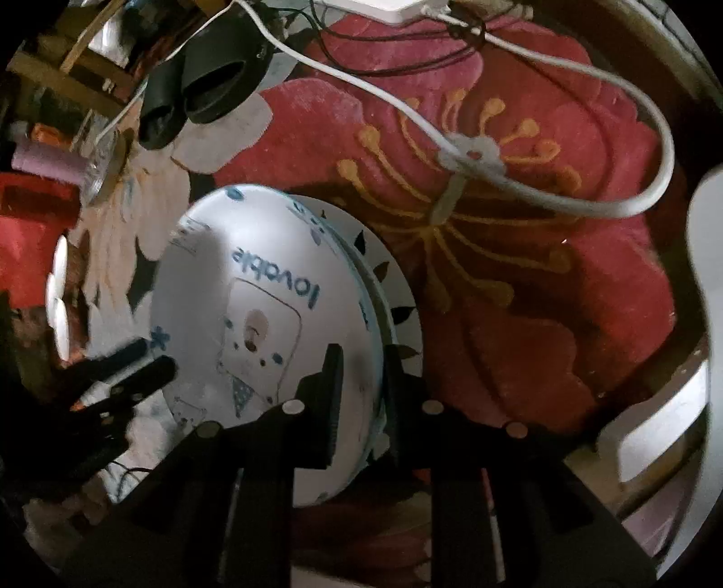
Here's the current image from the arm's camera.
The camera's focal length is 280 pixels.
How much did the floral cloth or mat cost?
I can't tell its price from the photo.

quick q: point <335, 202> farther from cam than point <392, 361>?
yes

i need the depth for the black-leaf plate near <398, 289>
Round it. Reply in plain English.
15 cm from the camera.

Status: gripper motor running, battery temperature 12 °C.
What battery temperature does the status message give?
The status message gives a battery temperature of 12 °C.

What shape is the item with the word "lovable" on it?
Round

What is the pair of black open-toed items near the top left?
They are a pair of black slide sandals.

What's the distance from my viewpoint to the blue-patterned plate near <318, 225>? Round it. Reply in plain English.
It's 13 cm away.

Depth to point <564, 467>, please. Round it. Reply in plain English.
5 cm from the camera.

